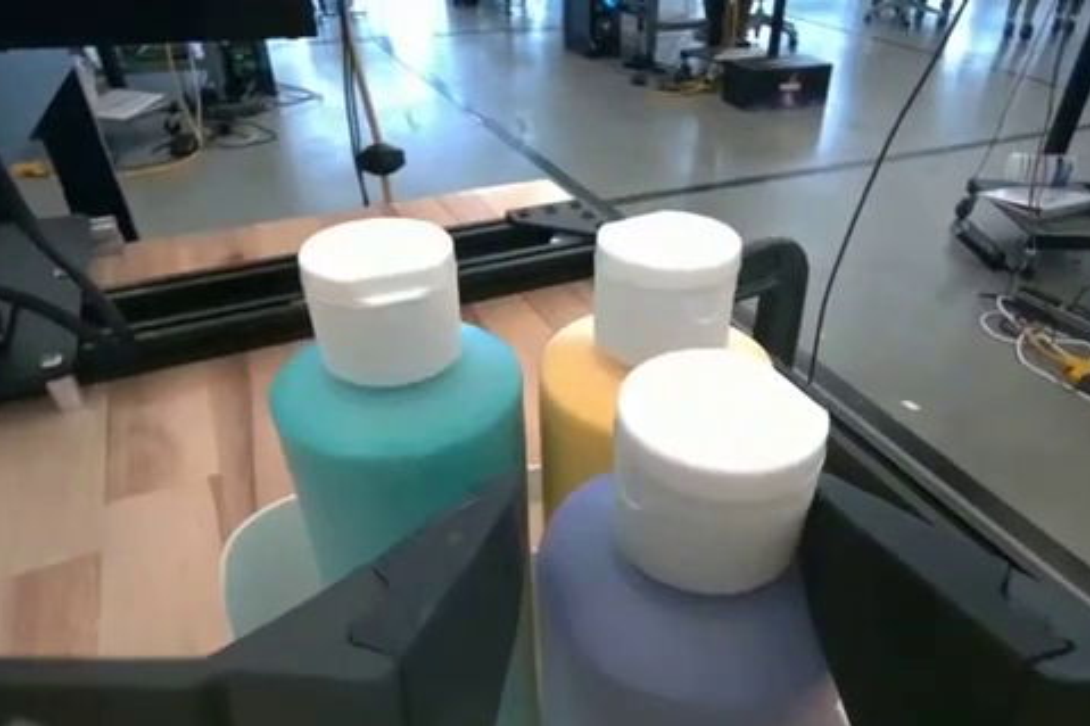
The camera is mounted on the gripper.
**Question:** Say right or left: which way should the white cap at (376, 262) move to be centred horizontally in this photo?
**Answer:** Right.

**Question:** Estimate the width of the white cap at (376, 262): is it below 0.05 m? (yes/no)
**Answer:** Yes.

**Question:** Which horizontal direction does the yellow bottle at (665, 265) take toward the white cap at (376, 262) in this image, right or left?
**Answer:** Left.

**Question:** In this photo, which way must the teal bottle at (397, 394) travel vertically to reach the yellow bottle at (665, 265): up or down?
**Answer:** Up.

